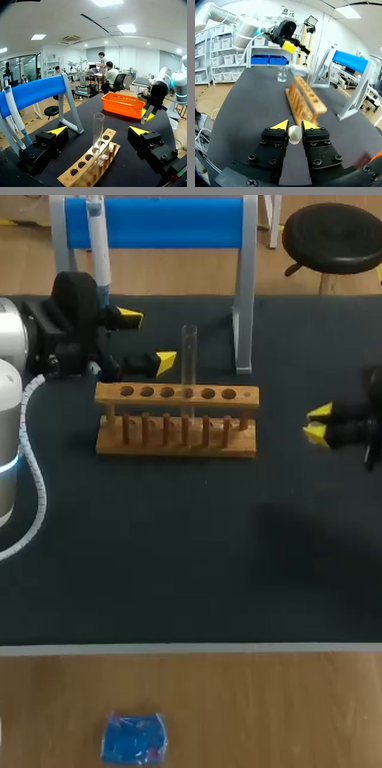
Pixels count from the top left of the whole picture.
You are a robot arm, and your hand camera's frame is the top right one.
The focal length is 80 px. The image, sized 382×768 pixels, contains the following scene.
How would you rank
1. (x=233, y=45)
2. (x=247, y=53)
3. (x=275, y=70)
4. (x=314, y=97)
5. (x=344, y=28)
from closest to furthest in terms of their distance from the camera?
(x=314, y=97)
(x=233, y=45)
(x=275, y=70)
(x=247, y=53)
(x=344, y=28)

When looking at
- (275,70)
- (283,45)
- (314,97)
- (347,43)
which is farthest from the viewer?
(347,43)

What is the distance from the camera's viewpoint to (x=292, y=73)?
0.700m

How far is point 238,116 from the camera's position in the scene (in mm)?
244

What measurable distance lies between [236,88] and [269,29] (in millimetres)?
339

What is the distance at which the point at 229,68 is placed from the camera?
5.687ft

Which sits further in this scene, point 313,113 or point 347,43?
point 347,43

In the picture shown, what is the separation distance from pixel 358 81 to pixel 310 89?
1.740 metres

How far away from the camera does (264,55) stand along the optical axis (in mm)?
2077

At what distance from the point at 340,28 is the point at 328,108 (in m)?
3.581

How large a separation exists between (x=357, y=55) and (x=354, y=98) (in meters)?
4.603

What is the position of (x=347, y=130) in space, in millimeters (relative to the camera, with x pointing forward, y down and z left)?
(233, 148, -223)

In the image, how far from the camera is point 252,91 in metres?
0.389

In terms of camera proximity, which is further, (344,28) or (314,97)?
(344,28)

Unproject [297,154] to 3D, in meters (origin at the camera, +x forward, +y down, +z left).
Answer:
(0.169, 0.159, -0.017)

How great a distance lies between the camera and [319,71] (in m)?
0.466

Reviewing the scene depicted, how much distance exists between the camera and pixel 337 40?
2.254 metres

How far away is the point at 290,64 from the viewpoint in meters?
2.020

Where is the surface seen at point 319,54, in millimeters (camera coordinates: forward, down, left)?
(2466, -1358, -1062)

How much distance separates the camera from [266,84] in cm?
46.8

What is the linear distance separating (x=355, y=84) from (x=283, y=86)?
3667 mm

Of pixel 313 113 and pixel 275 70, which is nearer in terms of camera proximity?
pixel 313 113

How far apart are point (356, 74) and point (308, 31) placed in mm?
1968
